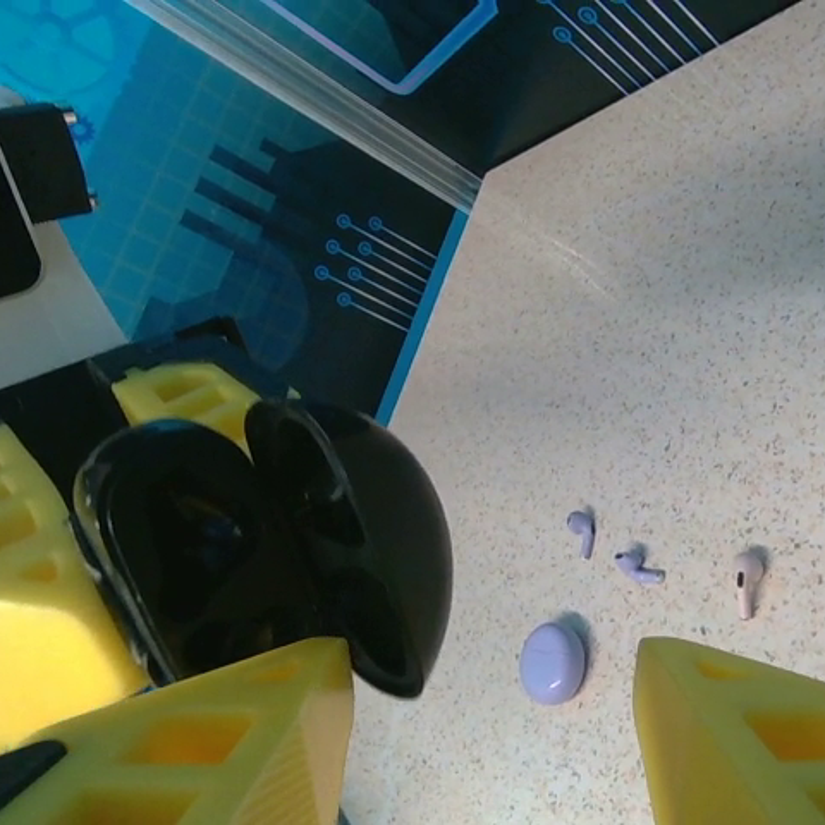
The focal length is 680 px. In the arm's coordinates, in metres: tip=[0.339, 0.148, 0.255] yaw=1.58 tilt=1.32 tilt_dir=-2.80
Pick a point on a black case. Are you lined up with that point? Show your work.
Black case: at (274, 533)
Where the gripper would land if lowered vertically: (492, 669)
Error right in the image ≈ -0.009 m
Error up in the image ≈ 0.014 m
Image right, in the arm's axes = (cos(yaw), sin(yaw)) = (cos(1.58), sin(1.58)) = (-0.009, 1.000)
Image up, in the arm's axes = (-sin(yaw), cos(yaw)) = (-1.000, -0.009)
Move = error right · image right + error up · image up = -0.009 · (-0.009, 1.000) + 0.014 · (-1.000, -0.009) = (-0.014, -0.009) m
Goal = tip + move = (0.339, 0.148) + (-0.014, -0.009) = (0.325, 0.139) m
Distance to move = √((-0.014)² + (-0.009)²) = 0.017 m
Lined up (within 0.02 m)? 0.017 < 0.02, so yes
